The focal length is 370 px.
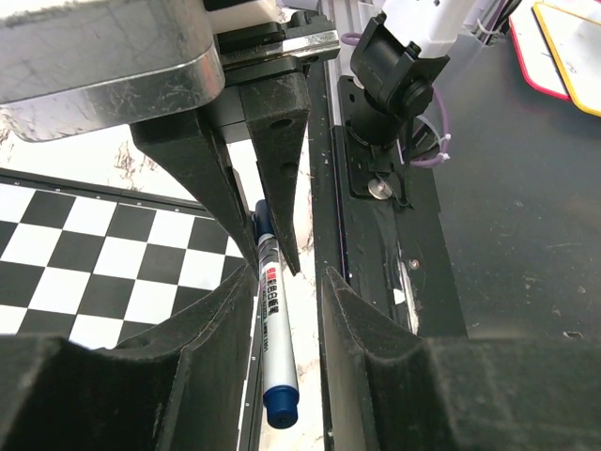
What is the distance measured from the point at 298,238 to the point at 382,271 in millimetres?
98

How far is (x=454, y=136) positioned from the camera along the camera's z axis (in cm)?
51.6

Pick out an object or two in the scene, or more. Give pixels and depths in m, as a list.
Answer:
- white marker [271,320]: 0.130 m

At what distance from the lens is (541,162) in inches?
20.97

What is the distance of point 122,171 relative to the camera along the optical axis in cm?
38.4

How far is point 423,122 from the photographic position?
1.684 ft

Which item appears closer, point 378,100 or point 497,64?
point 378,100

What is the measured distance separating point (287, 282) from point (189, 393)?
11.96 inches

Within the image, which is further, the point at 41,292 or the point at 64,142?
the point at 64,142

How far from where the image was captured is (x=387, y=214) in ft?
1.410

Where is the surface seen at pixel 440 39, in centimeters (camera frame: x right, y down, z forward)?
(12.3, -16.9, 32.5)

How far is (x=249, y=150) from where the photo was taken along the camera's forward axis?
1.416 feet

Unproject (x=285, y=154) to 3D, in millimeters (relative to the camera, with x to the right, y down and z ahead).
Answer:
(-7, -30, 144)

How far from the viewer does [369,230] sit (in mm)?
416

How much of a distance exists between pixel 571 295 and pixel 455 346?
0.508m

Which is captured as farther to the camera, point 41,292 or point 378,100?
point 378,100

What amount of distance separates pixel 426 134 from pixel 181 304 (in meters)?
0.386

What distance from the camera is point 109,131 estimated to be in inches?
15.90
